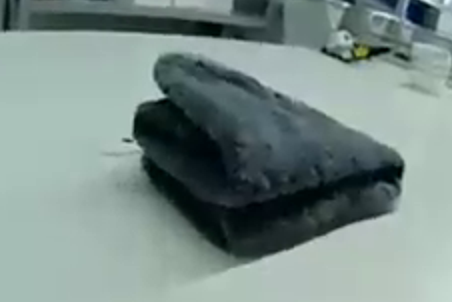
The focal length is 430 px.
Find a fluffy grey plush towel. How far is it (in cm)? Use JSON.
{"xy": [267, 173], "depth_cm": 24.9}
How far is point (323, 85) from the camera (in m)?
0.821
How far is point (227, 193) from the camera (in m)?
0.246
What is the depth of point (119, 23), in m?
2.591
